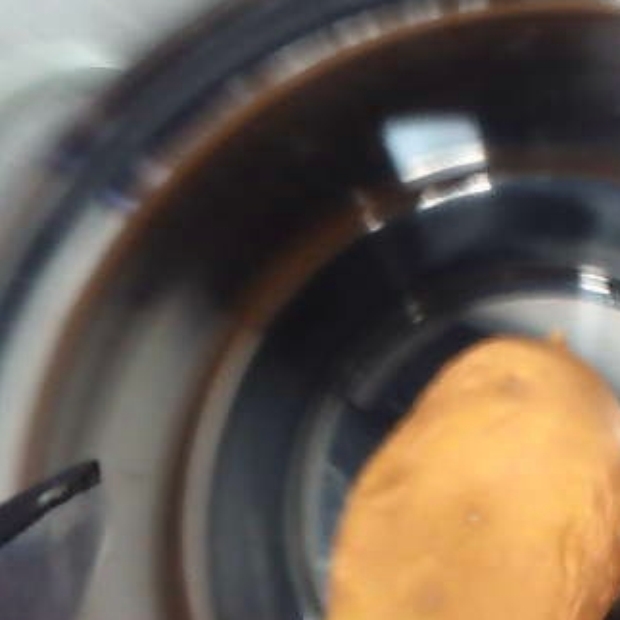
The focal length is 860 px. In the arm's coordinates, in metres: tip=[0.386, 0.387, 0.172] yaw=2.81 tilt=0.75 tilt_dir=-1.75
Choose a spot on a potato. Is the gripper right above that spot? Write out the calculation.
Potato: pixel (484, 542)
Going straight down, the gripper lands at: (437, 523)
Offset right in the picture ≈ 0.010 m
Offset up in the picture ≈ -0.003 m
Picture right, in the arm's axes = (cos(yaw), sin(yaw)) = (cos(2.81), sin(2.81)) = (-0.946, 0.326)
Picture up, in the arm's axes = (-sin(yaw), cos(yaw)) = (-0.326, -0.946)
Move = offset right × picture right + offset up × picture up = 0.010 × (-0.946, 0.326) + (-0.003) × (-0.326, -0.946) = (-0.008, 0.006) m
New position = tip + move = (0.386, 0.387) + (-0.008, 0.006) = (0.378, 0.393) m
Distance to move = √((-0.008)² + 0.006²) = 0.010 m
Lined up (within 0.02 m)? 0.010 < 0.02, so yes
